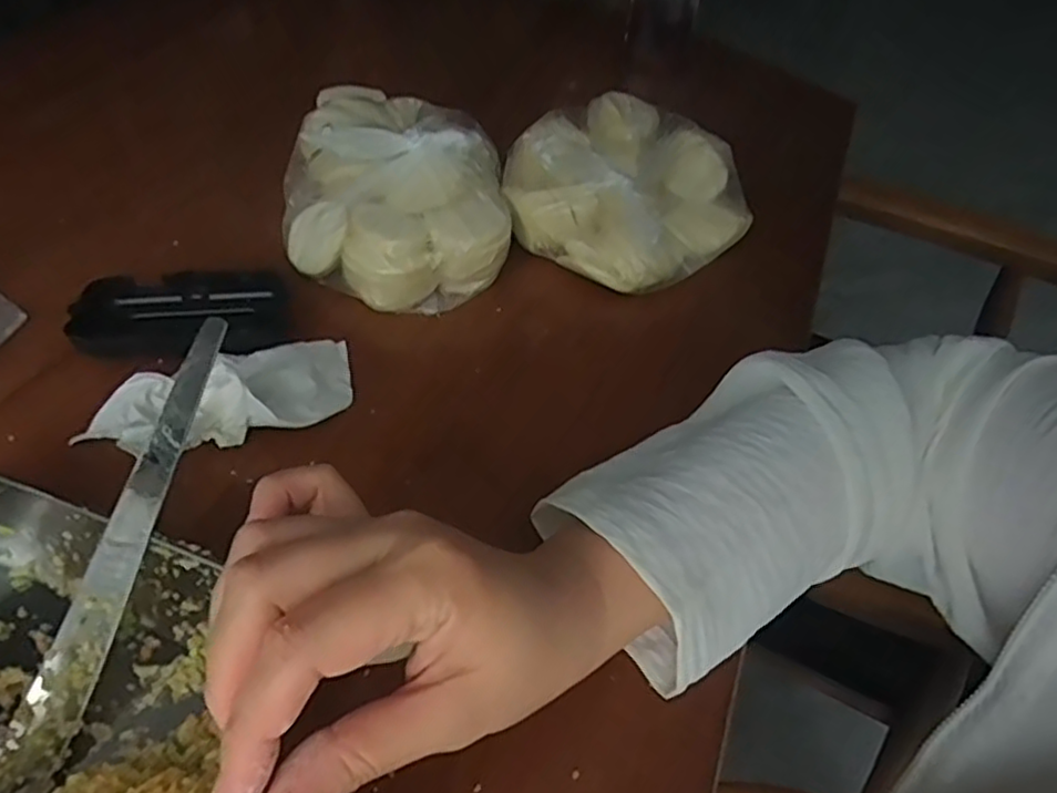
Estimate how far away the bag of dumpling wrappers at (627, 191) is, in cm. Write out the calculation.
Endpoints: (501, 188), (742, 188)
Physical size: about 16.1 cm
Apparent size = 742 - 501 = 241 px
Focal length: about 720 px
Depth = focal length * physical size / apparent size = 720 * 16.1 / 241 = 48.1 cm
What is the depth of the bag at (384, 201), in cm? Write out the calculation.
Endpoints: (282, 220), (512, 219)
Physical size: about 15.0 cm
Apparent size = sqrt((512 - 282)^2 + (220 - 219)^2) = 230 px
Depth = focal length * physical size / apparent size = 720 * 15.0 / 230 = 47.0 cm
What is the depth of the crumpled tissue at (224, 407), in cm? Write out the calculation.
Endpoints: (69, 441), (354, 397)
Physical size: about 14.6 cm
Apparent size = sqrt((354 - 69)^2 + (441 - 397)^2) = 288 px
Depth = focal length * physical size / apparent size = 720 * 14.6 / 288 = 36.5 cm
